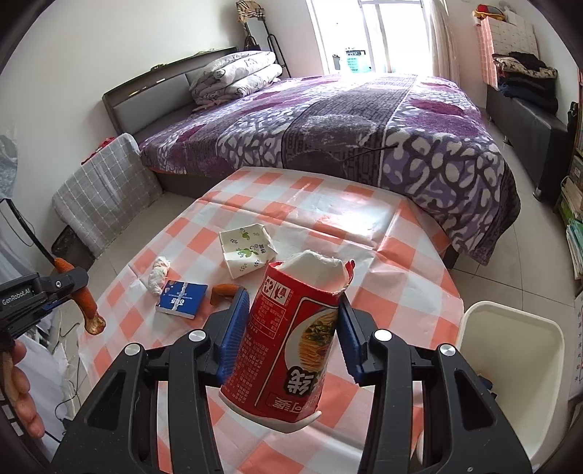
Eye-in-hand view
### Is the crushed white paper cup at (247, 247) skinnier than 30 millimetres?
no

### Depth from the camera, the blue carton at (181, 298) as reference: is the red noodle cup at (274, 384) farther or closer?
closer

### Measured from the camera's view, what's the offset of the red noodle cup at (274, 384) from the crushed white paper cup at (247, 247) in left/right, up/down and forward/back?
right 60 millimetres, down 51 millimetres, back 261 millimetres

### in this photo, which way does the blue carton at (181, 298) have to slide to end up at the red noodle cup at (274, 384): right or left?
right

